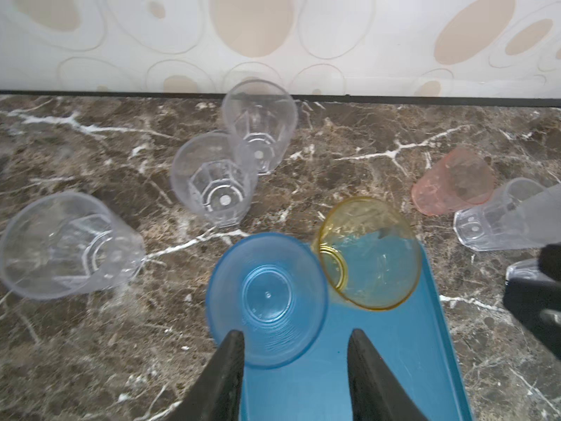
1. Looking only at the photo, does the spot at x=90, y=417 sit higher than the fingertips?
No.
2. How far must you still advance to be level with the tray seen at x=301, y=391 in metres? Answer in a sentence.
Along the tool axis, the tray sits beyond the tool tip by 0.093 m.
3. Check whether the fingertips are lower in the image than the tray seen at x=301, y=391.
No.
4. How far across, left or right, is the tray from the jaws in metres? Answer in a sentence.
The side offset from the fingertips to the tray works out to 0.009 m to the right.
